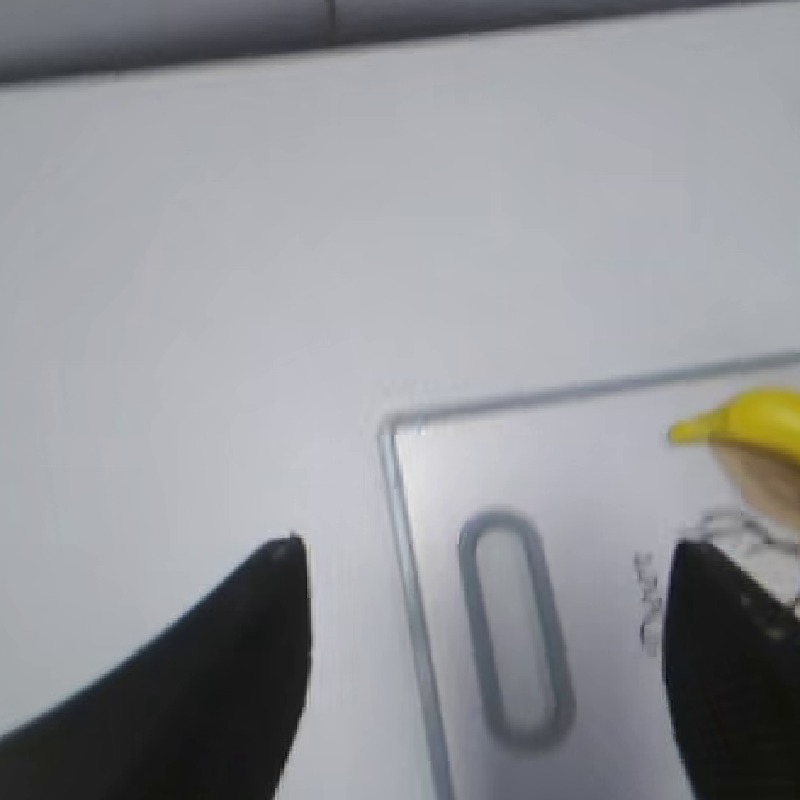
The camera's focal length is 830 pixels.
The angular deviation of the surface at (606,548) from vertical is 89°.
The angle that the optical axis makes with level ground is 76°.
